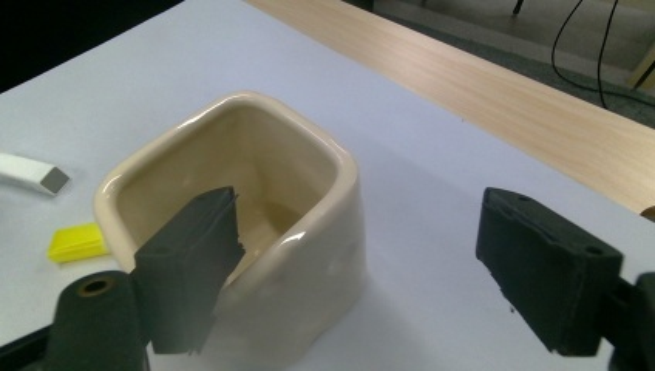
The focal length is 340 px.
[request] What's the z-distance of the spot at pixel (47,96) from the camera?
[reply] 0.36 m.
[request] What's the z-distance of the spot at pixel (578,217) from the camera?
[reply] 0.21 m.
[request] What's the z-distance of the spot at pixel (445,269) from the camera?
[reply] 0.20 m.
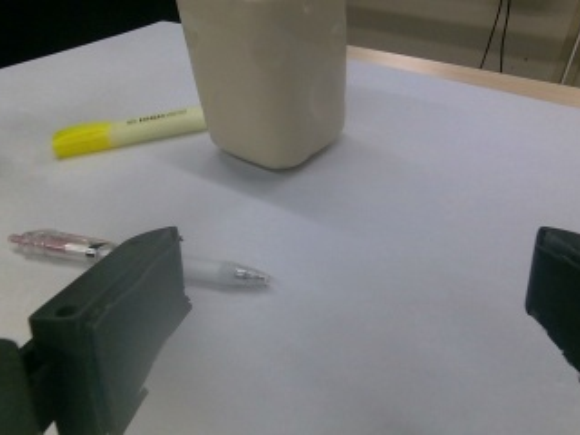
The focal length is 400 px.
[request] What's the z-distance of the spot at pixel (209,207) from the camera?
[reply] 0.24 m.
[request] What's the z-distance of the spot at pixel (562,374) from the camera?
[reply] 0.14 m.
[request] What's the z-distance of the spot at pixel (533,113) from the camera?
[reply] 0.30 m.
